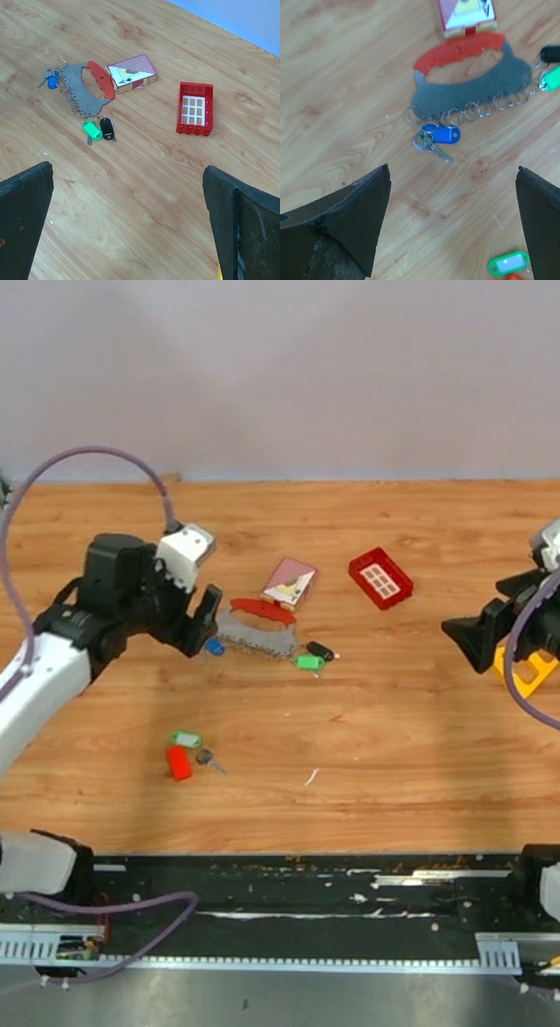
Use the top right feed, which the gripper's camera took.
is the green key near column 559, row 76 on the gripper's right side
yes

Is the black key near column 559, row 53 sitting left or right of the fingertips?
The side of the gripper that the black key near column 559, row 53 is on is the right.

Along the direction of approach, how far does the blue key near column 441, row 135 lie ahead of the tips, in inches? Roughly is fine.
For the fingertips to be even with the blue key near column 441, row 135, the arm must advance 5 inches.

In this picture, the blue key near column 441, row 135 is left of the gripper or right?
The blue key near column 441, row 135 is positioned to the gripper's left.

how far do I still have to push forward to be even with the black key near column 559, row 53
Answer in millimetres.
Only counting the approach direction, the black key near column 559, row 53 is forward of the fingertip plane by 195 millimetres.

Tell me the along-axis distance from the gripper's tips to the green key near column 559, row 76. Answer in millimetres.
The fingertips would come level with the green key near column 559, row 76 after a forward move of 171 millimetres.

